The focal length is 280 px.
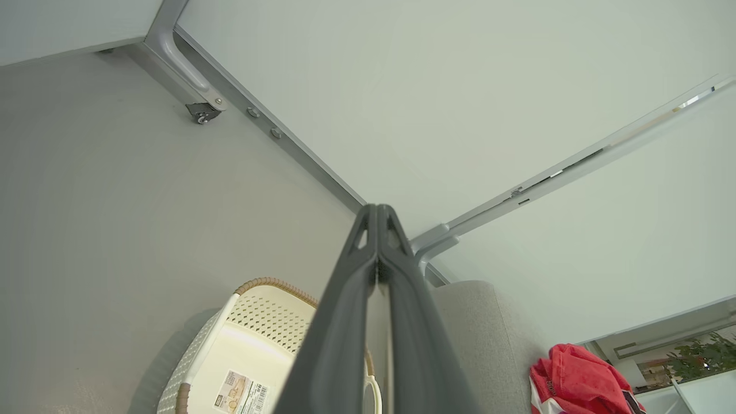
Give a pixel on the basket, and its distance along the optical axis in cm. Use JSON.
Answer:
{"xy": [253, 322], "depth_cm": 49.8}

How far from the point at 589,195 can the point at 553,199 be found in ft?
0.333

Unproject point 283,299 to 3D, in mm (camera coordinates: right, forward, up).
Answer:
(-140, 467, -169)

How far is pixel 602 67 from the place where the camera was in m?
0.625

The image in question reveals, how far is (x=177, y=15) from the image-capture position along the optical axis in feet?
1.841

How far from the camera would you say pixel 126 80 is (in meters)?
0.583

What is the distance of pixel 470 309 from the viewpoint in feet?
2.230

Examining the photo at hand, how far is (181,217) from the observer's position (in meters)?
0.535

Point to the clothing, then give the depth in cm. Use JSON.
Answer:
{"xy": [575, 374], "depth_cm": 49.8}

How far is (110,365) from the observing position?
359mm

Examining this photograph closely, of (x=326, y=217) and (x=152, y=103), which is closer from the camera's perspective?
(x=152, y=103)

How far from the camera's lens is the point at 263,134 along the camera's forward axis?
83.7 centimetres

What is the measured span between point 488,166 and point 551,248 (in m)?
0.421

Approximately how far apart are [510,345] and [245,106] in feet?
2.973

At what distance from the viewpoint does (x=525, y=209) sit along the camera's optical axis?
887 millimetres

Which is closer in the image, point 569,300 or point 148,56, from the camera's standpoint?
point 148,56

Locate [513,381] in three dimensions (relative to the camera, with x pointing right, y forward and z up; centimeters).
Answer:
(27.9, 52.8, -35.2)

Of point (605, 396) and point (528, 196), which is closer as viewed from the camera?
point (605, 396)

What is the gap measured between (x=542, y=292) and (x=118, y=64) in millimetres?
1499
